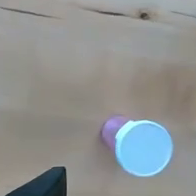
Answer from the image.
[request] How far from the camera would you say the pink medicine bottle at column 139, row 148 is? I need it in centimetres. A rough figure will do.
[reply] 15cm
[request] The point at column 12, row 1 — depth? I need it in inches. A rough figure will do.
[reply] 8in
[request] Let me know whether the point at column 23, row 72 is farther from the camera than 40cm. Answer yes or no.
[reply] no
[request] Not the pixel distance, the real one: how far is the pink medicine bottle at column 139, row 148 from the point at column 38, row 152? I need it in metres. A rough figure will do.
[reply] 0.08m
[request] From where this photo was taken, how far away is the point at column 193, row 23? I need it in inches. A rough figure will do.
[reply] 9in
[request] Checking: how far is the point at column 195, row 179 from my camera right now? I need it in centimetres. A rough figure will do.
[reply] 22cm
